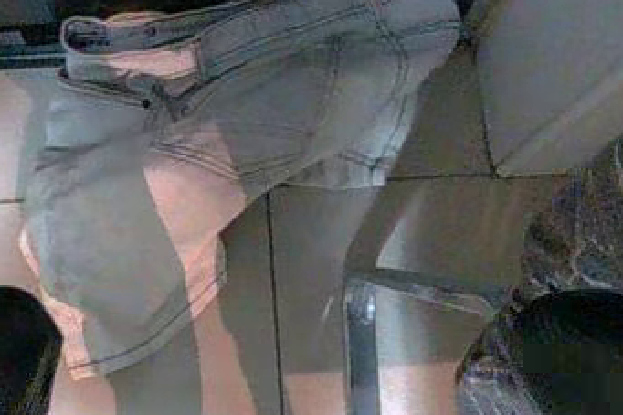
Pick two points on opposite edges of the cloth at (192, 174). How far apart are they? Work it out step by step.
Actual size ≈ 33.2 cm
Endpoints: (25, 209), (408, 130)
Size in the image = √((408 − 25)² + (209 − 130)²) = 391 px
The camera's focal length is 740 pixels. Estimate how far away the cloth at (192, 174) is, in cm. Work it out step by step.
Distance = focal length × actual size / size in the image = 740 × 33.2 / 391 = 62.8 cm
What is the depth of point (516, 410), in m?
0.273
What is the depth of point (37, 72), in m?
0.680
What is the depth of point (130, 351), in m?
0.633
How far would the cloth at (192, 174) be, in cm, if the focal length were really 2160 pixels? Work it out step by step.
Distance = focal length × actual size / size in the image = 2160 × 33.2 / 391 = 183.4 cm
